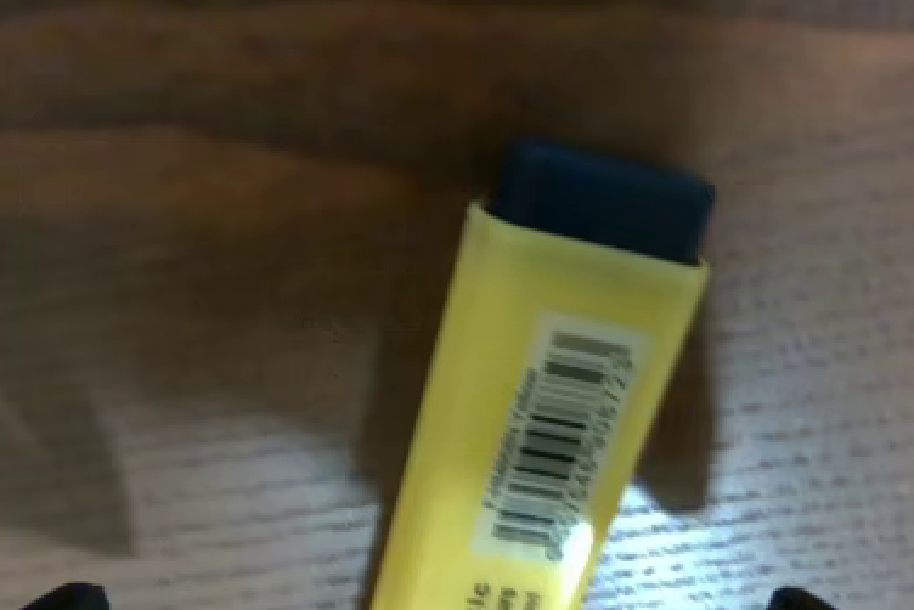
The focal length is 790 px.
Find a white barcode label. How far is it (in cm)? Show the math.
Pixel: (582, 365)
Edge pixels: (507, 426), (605, 456)
Apparent span = √((605 − 507)² + (456 − 426)²) = 102 px
Physical span ≈ 1.1 cm
Depth = focal length × physical span ÷ apparent span = 790 × 1.1 ÷ 102 = 8.5 cm
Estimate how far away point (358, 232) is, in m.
0.090
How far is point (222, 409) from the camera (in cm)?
9.9
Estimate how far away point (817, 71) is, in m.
0.085
